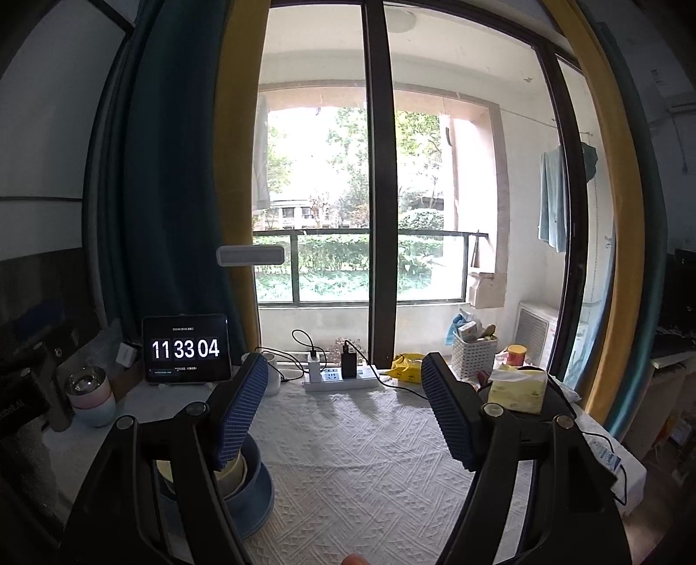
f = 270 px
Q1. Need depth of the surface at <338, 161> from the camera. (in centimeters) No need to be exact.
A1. About 183 centimeters from the camera.

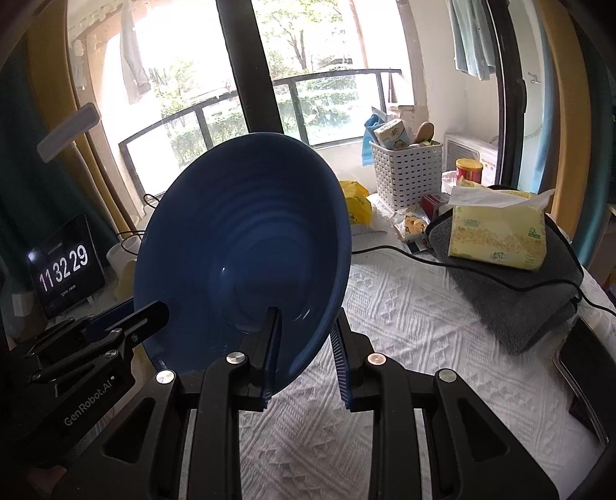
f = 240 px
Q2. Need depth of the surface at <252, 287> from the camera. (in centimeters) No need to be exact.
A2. About 17 centimeters from the camera.

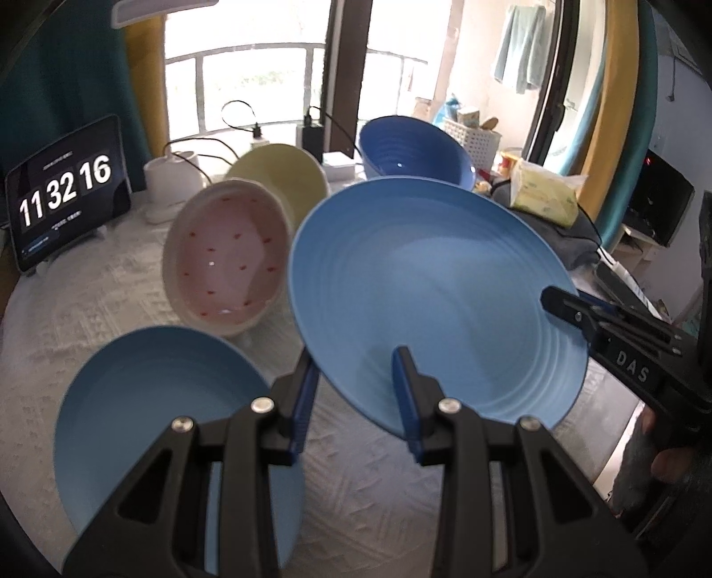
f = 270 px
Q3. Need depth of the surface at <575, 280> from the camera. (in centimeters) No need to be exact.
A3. About 30 centimeters from the camera.

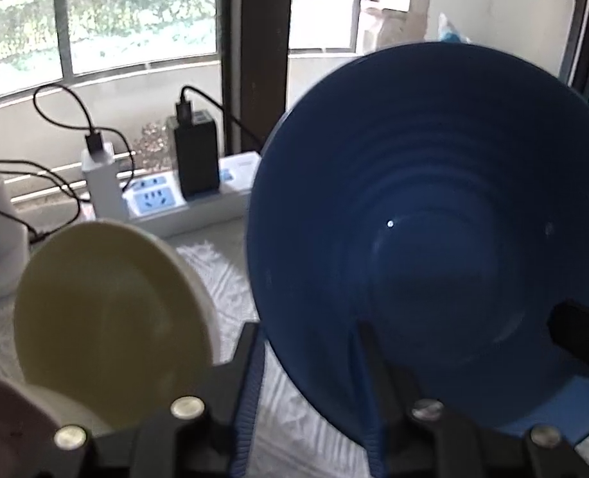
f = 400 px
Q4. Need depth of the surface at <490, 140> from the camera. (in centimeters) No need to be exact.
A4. About 17 centimeters from the camera.

